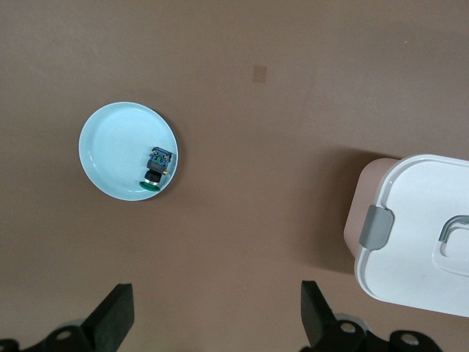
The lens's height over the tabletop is 54.0cm.
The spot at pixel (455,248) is 15.5cm above the tabletop.
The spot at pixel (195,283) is 0.0cm above the tabletop.
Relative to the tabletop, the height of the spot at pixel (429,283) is 15.5cm.
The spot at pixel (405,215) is 15.4cm above the tabletop.
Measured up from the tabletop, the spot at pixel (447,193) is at 15.5cm.
